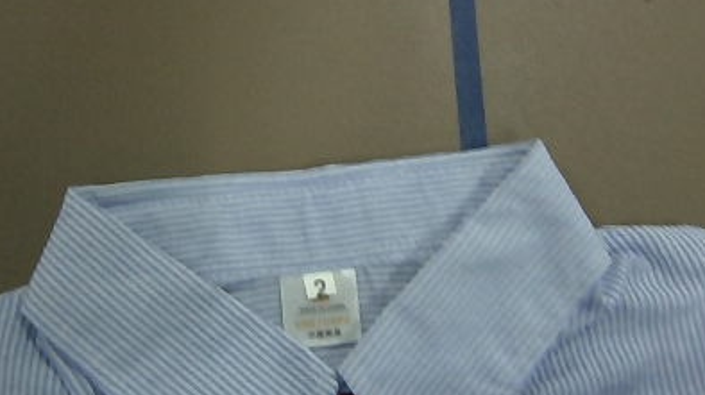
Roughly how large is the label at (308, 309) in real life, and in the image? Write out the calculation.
Physical span ≈ 2.6 cm
Edge pixels: (281, 312), (358, 306)
Apparent span = √((358 − 281)² + (312 − 306)²) = 77 px
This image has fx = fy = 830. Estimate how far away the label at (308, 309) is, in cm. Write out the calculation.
Depth = focal length × physical span / apparent span = 830 × 2.6 / 77 = 28.0 cm
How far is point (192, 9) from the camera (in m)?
0.304
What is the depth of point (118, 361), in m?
0.259
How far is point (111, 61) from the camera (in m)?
0.296
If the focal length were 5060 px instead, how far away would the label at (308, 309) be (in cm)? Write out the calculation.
Depth = focal length × physical span / apparent span = 5060 × 2.6 / 77 = 170.9 cm
